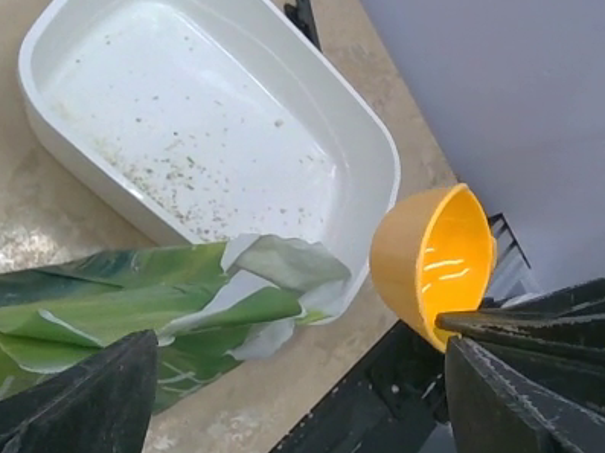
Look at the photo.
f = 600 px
- how much further does the gripper need to advance to be level with the green bag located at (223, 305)
Answer in cm. Roughly is fine.
- 5 cm
- How far left/right must the TCP travel to sit in line with the green bag in cm? Roughly is fine.
- left 3 cm
